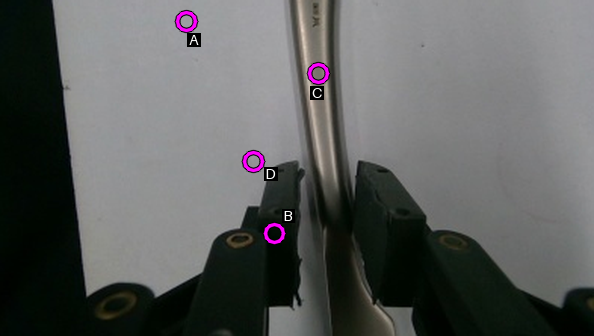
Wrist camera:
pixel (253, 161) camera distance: 116 millimetres
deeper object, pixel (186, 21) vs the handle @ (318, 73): pixel (186, 21)
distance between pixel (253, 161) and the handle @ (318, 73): 40 millimetres
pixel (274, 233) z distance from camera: 71 millimetres
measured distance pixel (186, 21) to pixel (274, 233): 90 millimetres
